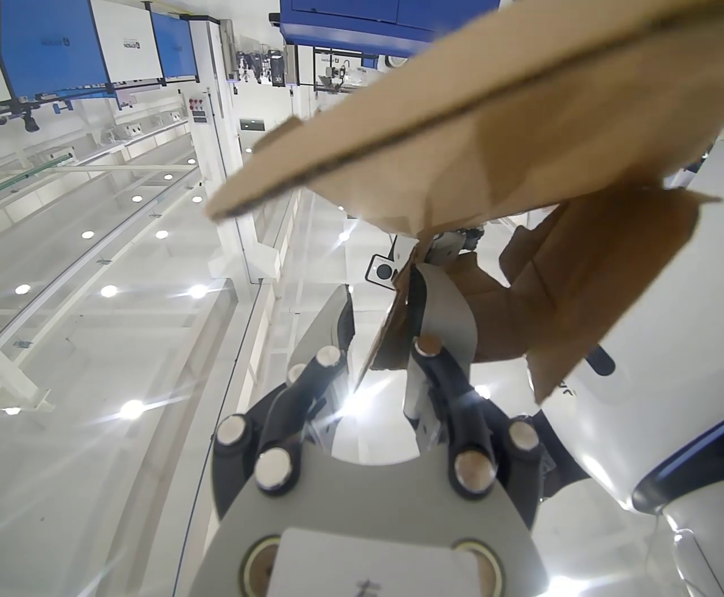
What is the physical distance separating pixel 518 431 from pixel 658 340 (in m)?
0.346

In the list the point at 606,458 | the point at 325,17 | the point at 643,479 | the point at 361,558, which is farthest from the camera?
the point at 325,17

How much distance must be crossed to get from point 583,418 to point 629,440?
49 mm

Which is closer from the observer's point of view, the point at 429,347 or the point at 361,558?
the point at 361,558

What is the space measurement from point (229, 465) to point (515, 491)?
68mm

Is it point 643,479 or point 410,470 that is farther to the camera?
point 643,479

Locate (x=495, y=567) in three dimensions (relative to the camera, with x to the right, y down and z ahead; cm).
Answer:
(2.2, 5.1, 4.4)

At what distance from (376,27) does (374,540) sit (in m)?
1.044

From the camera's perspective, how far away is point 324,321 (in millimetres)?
105

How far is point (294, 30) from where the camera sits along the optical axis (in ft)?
2.495

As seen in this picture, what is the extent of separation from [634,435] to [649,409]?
0.033 meters

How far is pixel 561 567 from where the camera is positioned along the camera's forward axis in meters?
2.598

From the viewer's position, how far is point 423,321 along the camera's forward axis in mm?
105

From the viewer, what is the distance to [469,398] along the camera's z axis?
0.245ft

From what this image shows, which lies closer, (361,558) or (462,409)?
(361,558)

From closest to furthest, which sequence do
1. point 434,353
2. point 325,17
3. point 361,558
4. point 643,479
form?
1. point 361,558
2. point 434,353
3. point 643,479
4. point 325,17

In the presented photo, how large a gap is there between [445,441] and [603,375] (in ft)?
1.189

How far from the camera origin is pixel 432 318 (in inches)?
4.15

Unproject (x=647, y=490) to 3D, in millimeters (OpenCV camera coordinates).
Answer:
(316, 238, 276)

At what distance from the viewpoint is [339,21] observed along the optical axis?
0.715 m

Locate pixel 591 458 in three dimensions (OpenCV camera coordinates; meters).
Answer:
(0.290, 0.231, 0.336)

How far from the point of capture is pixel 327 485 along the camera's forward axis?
57 millimetres

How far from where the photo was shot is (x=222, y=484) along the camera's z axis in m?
0.061
